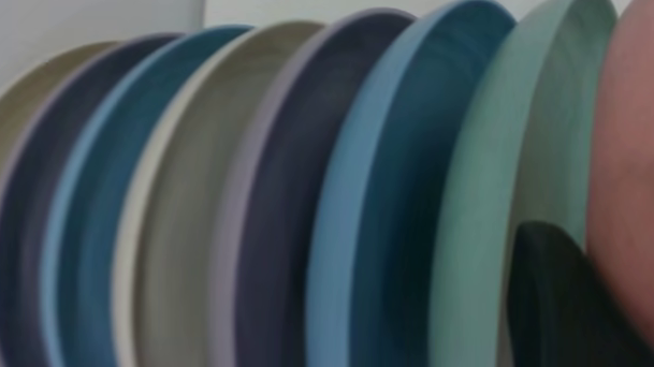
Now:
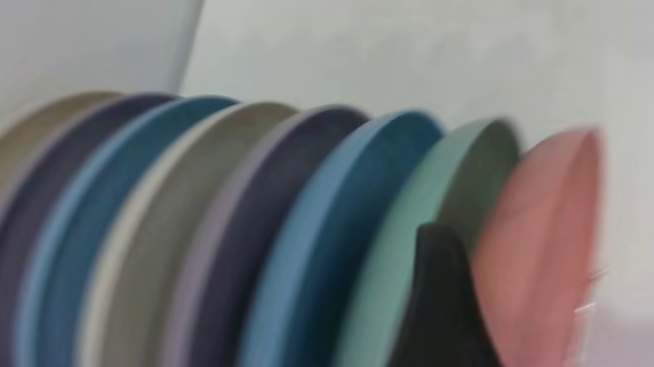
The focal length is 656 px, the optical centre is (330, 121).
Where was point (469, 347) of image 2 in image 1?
on the gripper
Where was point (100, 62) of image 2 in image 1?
[120, 19]
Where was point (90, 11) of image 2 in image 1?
out of view
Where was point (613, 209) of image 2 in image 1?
out of view
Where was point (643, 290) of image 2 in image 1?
out of view
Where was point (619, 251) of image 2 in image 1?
out of view
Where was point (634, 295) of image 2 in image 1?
out of view
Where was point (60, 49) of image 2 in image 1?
[72, 12]
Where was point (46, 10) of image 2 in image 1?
out of view
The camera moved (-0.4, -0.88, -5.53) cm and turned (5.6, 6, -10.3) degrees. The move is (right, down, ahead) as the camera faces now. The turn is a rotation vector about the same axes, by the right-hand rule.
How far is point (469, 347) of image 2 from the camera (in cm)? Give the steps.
Same point in image 1: it moves with the camera, so can't triangulate
Estimated depth ≈ 8.6 cm
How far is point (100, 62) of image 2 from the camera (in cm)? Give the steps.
Same point in image 1: (120, 19)
Lens distortion: small
Corrected for the turn = (120, 19) rotated by (-5.6, -6, 10.3) degrees = (62, 38)
Shift in x = 62 − 100 = -38 px
Pixels from centre = 62 − 330 = -268 px
Depth = (focal length × move right − pixels from centre × move ahead) ÷ shift = (656 × (-0.4) − (-268) × (-5.53)) ÷ (-38) = (-262.4 − 1482.04) ÷ (-38) = -1744.44 ÷ (-38) = 45.9 cm
